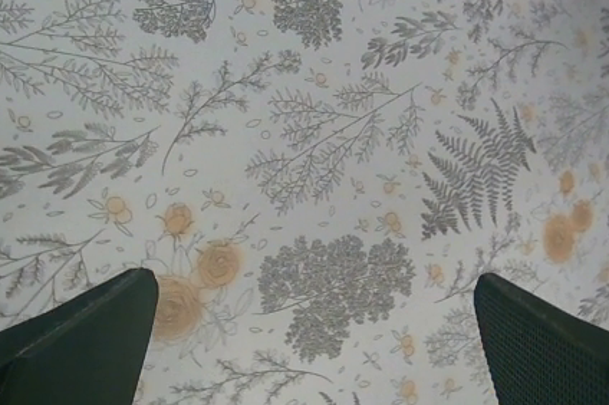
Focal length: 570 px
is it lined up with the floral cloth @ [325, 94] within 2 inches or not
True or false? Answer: false
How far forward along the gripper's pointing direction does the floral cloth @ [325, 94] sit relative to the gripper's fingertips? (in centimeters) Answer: Around 24.6 centimeters forward.
